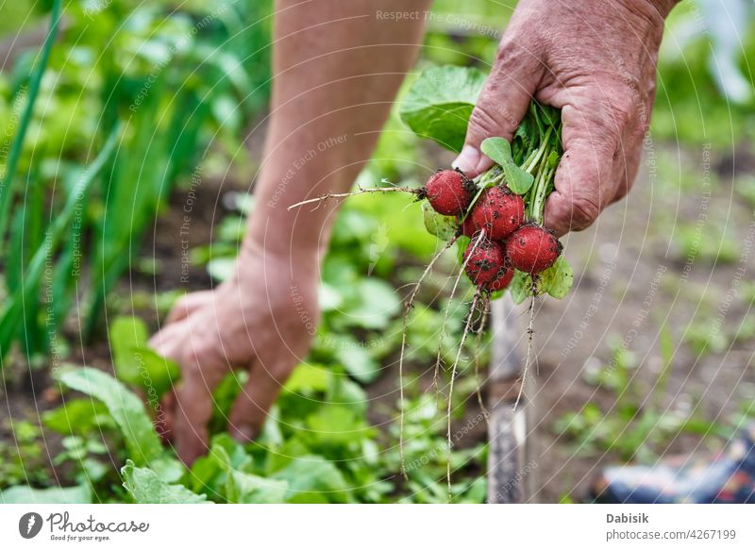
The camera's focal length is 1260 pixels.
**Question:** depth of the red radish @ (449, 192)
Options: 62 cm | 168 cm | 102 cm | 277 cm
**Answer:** 62 cm

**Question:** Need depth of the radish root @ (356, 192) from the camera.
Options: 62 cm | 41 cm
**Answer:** 62 cm

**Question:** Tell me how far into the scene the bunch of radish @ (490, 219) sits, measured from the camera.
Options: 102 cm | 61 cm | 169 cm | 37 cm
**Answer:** 61 cm

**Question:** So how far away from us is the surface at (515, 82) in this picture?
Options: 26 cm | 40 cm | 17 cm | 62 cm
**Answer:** 62 cm

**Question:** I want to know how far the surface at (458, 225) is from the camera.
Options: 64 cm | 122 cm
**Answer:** 64 cm

